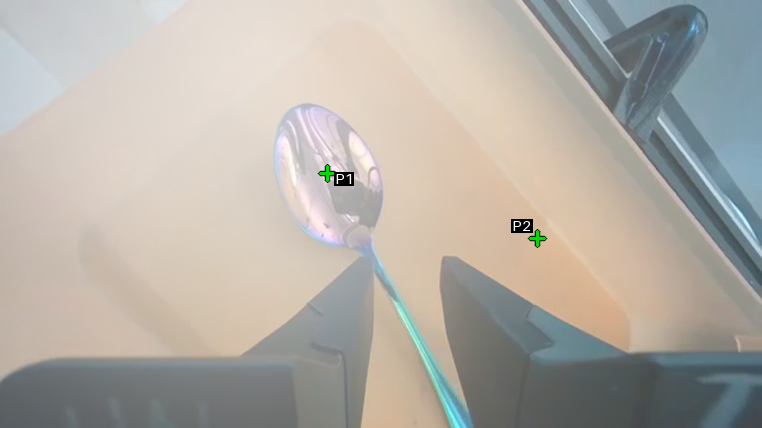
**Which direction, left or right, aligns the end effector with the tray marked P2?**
Right

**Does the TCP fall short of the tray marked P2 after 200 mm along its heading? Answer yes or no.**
No

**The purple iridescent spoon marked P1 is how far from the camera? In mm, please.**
150 mm

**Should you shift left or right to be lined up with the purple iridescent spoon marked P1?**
Left

